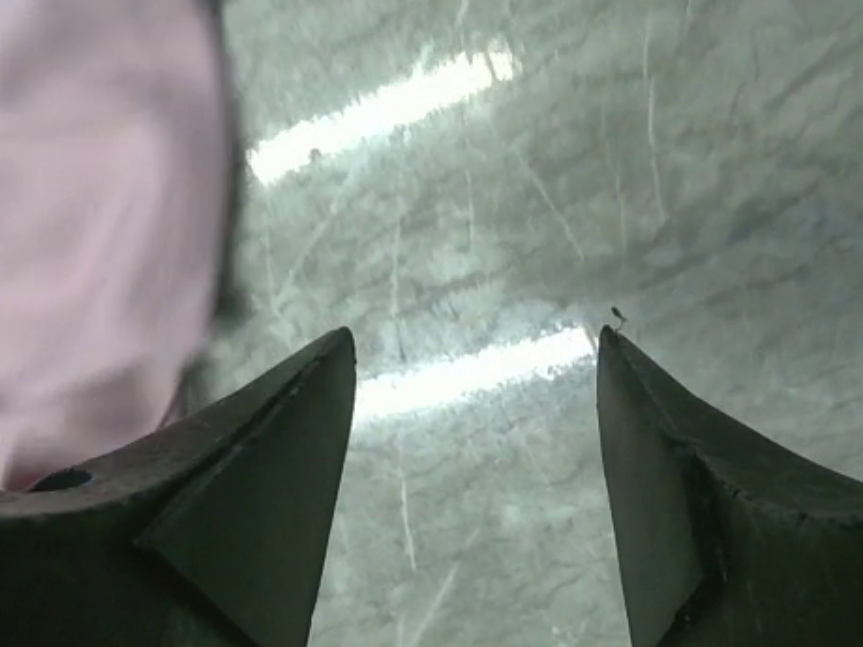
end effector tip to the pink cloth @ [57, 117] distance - 0.170 m
